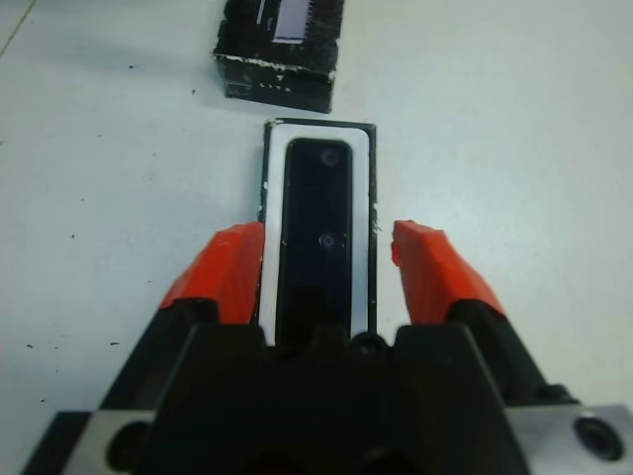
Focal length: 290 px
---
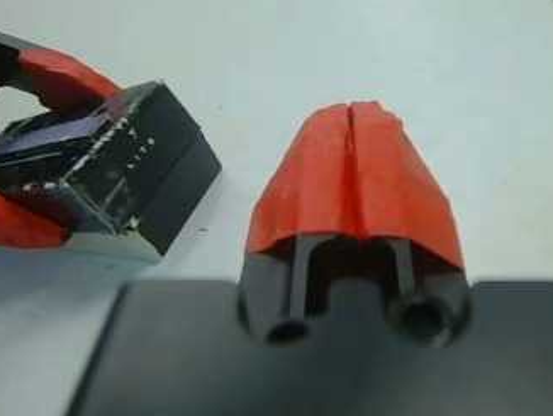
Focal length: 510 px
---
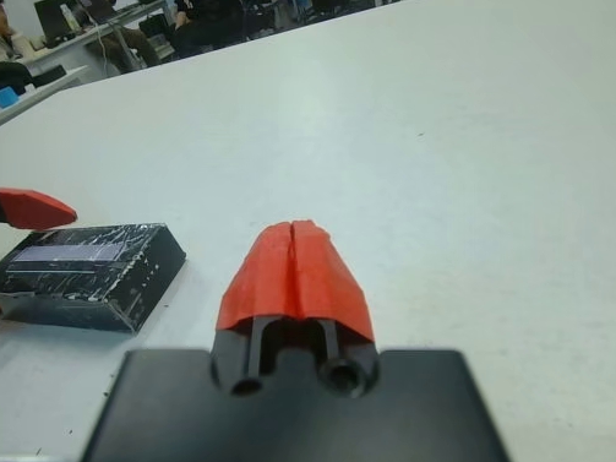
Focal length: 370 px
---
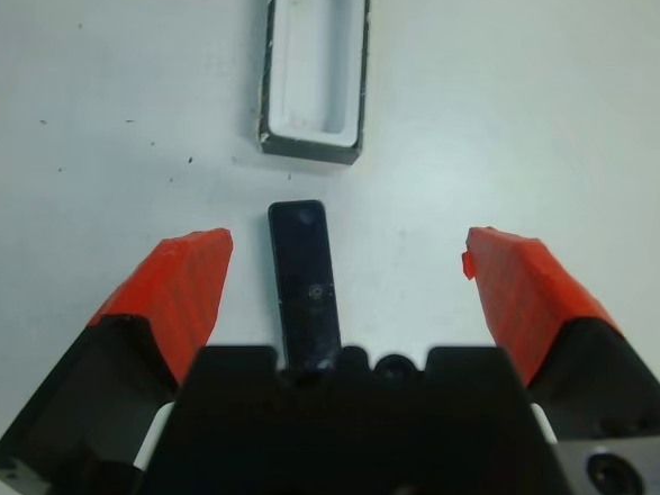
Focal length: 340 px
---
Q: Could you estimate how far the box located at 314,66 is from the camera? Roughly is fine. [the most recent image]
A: The image puts the box located at 314,66 at a depth of 18 centimetres.
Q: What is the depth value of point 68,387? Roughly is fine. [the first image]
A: The camera is separated from point 68,387 by 12 centimetres.
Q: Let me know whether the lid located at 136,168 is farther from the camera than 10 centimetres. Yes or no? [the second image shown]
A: yes
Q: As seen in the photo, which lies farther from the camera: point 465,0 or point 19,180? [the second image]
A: Comparing point 19,180 and point 465,0, the more distant object is point 465,0.
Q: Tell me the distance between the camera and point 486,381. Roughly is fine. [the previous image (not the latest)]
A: Seen from the camera, point 486,381 lies at a depth of 11 centimetres.
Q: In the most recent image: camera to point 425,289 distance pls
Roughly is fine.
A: The distance between the lens and point 425,289 is 19 centimetres.
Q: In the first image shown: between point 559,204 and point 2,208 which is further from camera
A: Of the two, point 559,204 and point 2,208, the farther is point 559,204.
